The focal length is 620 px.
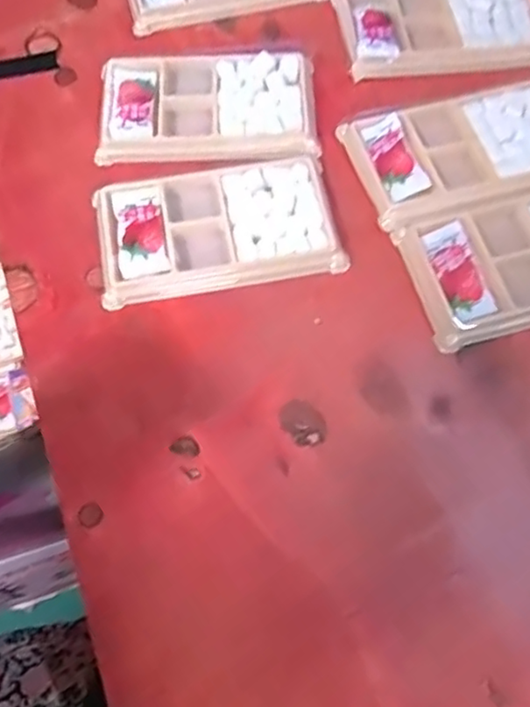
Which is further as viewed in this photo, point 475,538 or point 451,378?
point 451,378

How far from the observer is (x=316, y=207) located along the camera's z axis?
35.7cm

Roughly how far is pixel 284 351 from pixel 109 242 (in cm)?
12.1

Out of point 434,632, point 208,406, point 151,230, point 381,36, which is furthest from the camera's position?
point 381,36

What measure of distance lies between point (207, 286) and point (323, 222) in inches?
2.95

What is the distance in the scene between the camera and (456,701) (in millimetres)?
268

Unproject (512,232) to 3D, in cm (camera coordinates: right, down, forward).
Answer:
(14.0, -6.8, 35.3)

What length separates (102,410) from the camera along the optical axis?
32.1 cm

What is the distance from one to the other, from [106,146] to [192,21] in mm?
127

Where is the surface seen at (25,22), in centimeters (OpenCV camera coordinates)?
(-16.8, -23.3, 43.8)

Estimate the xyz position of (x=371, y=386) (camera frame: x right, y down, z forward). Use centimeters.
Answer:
(5.6, 1.8, 32.5)

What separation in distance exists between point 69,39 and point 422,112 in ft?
0.815

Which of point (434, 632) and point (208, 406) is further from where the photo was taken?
point (208, 406)

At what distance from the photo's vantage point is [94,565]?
0.285 meters

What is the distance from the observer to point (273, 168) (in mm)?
372

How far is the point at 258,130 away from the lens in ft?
1.266

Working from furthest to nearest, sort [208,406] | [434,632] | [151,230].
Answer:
[151,230] > [208,406] > [434,632]

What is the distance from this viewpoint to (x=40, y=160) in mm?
388

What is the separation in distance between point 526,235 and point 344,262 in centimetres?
10.4

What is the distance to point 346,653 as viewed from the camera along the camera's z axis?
27.1cm

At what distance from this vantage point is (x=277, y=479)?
306 millimetres

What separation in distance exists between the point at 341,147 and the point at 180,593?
0.279m

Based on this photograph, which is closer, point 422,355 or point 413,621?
point 413,621
